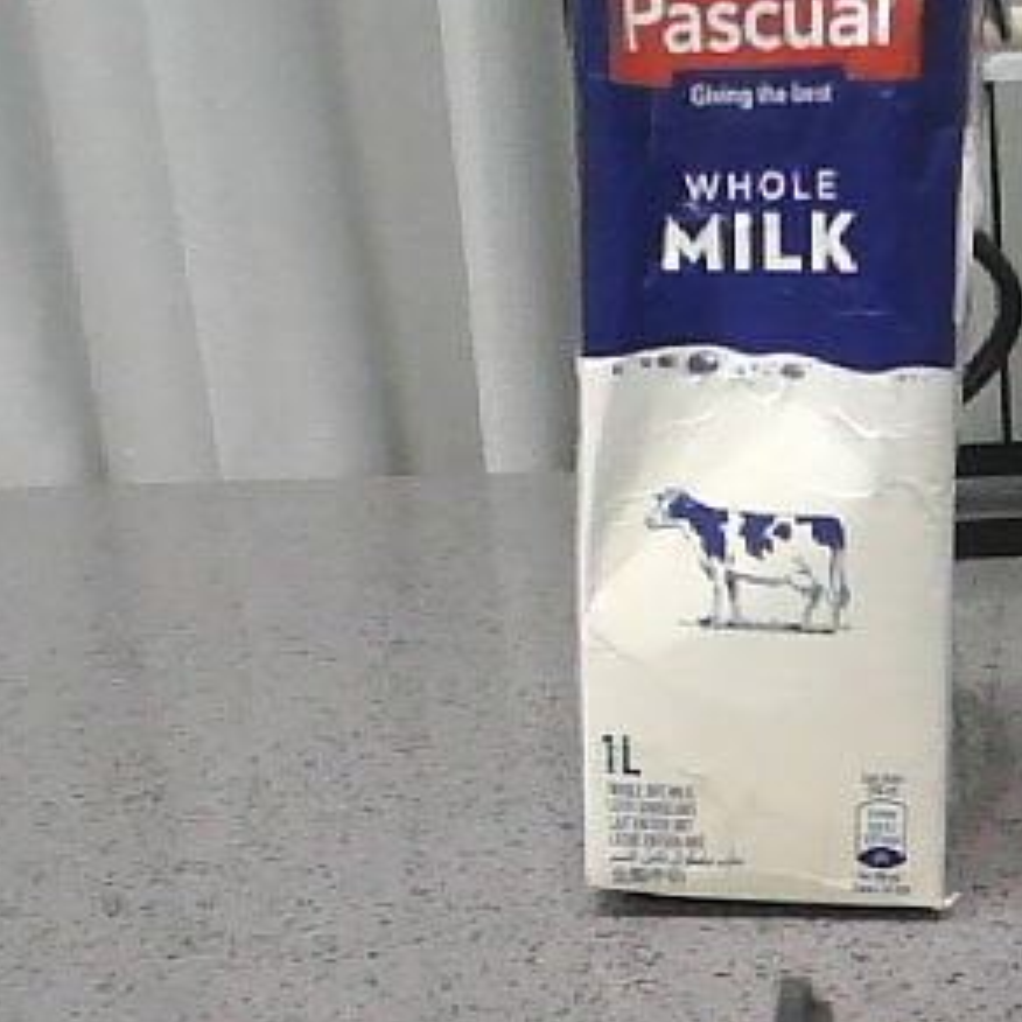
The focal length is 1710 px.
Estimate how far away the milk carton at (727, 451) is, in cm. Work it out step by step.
Actual span ≈ 6.9 cm
Edges: (582, 451), (953, 451)
Span in pixels = 953 - 582 = 371 px
Depth = focal length × actual span / span in pixels = 1710 × 6.9 / 371 = 31.8 cm
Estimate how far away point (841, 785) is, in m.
0.340
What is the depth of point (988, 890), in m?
0.362
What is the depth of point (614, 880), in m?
0.353
